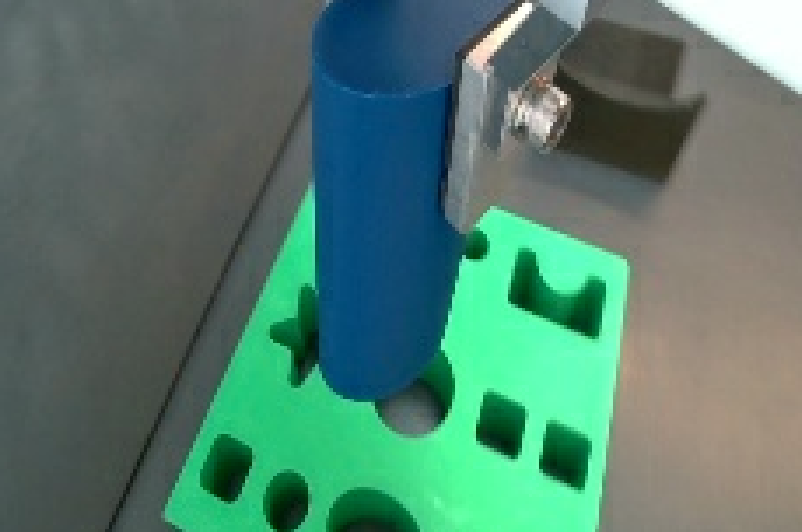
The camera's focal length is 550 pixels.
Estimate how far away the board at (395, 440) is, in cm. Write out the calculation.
True size ≈ 23.9 cm
Edge pixels: (206, 416), (605, 468)
Size in pixels = √((605 − 206)² + (468 − 416)²) = 402 px
Distance = focal length × true size ÷ size in pixels = 550 × 23.9 ÷ 402 = 32.7 cm
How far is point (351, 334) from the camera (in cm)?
17.0
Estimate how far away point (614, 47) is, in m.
0.52
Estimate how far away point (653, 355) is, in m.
0.40
